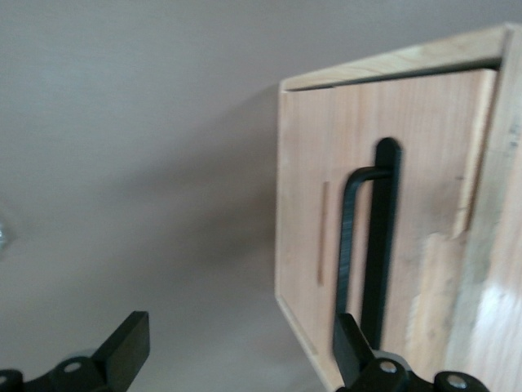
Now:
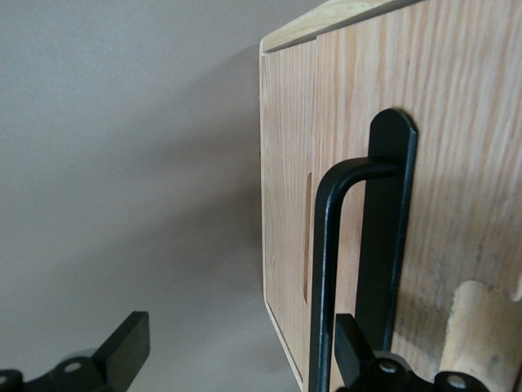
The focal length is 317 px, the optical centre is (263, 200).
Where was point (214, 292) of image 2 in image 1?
[233, 288]
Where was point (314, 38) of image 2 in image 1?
[331, 87]
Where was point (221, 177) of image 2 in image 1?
[244, 189]
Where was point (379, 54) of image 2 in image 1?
[375, 104]
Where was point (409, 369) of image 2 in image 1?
on the gripper
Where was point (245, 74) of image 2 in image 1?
[267, 107]
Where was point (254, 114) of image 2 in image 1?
[272, 138]
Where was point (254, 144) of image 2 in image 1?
[271, 162]
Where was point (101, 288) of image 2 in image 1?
[141, 281]
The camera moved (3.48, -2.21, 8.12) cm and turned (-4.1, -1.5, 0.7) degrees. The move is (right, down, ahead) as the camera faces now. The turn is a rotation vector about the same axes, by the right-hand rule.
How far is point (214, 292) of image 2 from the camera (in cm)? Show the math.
Same point in image 1: (233, 288)
Lens distortion: small
Without the rotation = (233, 288) rotated by (4.1, 1.5, -0.7) degrees = (243, 264)
Shift in x = 243 - 214 = 29 px
Pixels from centre = 243 - 263 = -20 px
Depth = (focal length × move right - pixels from centre × move ahead) / shift = (317 × 3.48 - (-20) × 8.12) / 29 = (1103.16 - (-162.4)) / 29 = 1265.56 / 29 = 43.6 cm
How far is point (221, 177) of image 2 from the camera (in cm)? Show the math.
Same point in image 1: (244, 189)
Lens distortion: small
Without the rotation = (244, 189) rotated by (4.1, 1.5, -0.7) degrees = (252, 166)
Shift in x = 252 - 221 = 31 px
Pixels from centre = 252 - 263 = -11 px
Depth = (focal length × move right - pixels from centre × move ahead) / shift = (317 × 3.48 - (-11) × 8.12) / 31 = (1103.16 - (-89.32)) / 31 = 1192.48 / 31 = 38.5 cm
